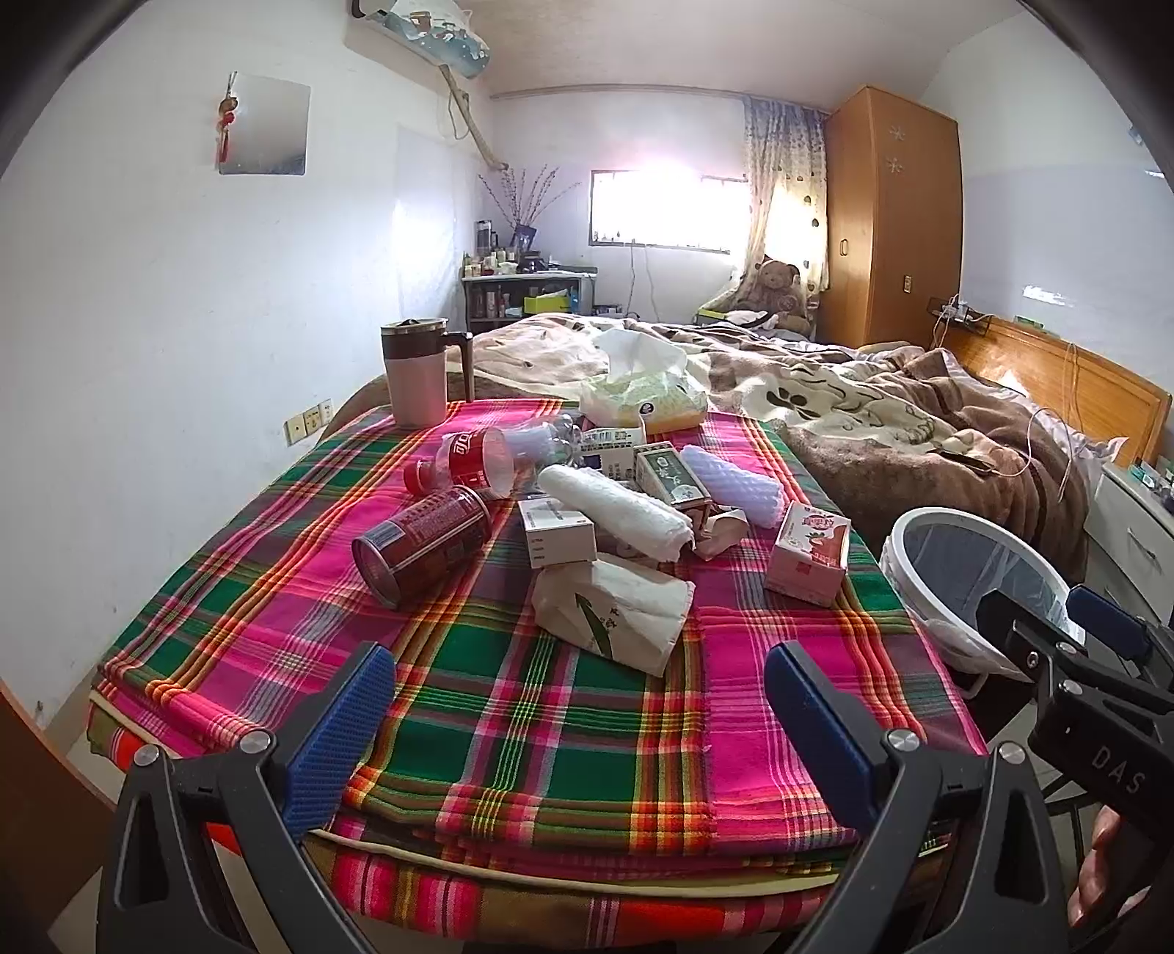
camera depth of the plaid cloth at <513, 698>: 20.8 cm.
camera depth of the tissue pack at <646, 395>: 49.3 cm.
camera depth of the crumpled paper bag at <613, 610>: 23.0 cm.
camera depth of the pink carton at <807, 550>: 26.6 cm.
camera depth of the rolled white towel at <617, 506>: 26.0 cm.
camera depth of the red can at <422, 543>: 25.8 cm.
